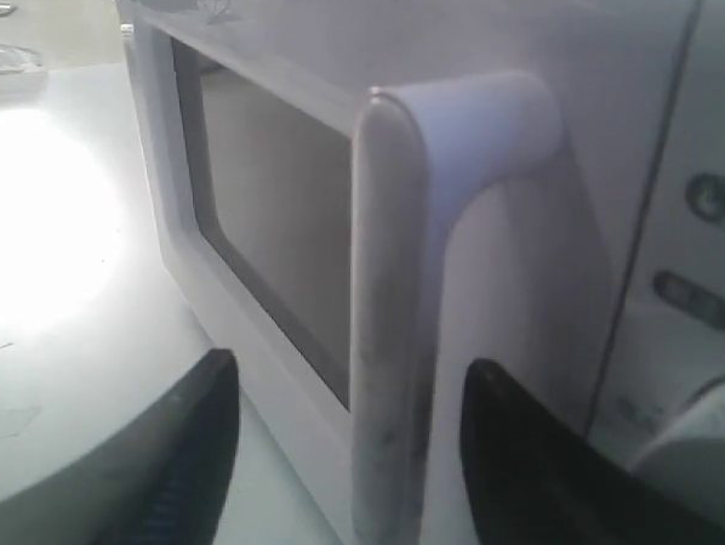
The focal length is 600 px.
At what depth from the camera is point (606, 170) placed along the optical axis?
0.098m

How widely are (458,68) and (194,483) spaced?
9.2 centimetres

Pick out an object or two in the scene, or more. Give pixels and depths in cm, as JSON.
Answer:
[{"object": "handle", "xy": [390, 340], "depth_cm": 11.1}]

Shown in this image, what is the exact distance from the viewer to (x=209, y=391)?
9.6 cm

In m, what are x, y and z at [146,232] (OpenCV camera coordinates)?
(-0.197, -0.036, 0.540)

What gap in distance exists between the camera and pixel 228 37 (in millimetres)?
230

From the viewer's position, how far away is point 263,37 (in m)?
0.203

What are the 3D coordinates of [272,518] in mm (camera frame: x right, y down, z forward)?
(-44, 120, 301)

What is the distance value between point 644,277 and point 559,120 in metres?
0.029

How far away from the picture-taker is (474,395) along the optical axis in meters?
0.110

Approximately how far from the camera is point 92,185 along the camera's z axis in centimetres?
62.3

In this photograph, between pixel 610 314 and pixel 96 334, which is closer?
pixel 610 314

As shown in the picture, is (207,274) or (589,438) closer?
(589,438)

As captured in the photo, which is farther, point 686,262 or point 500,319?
point 500,319

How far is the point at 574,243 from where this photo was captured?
10.7cm

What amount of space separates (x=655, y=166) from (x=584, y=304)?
0.095 ft

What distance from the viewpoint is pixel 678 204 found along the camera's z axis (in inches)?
3.53
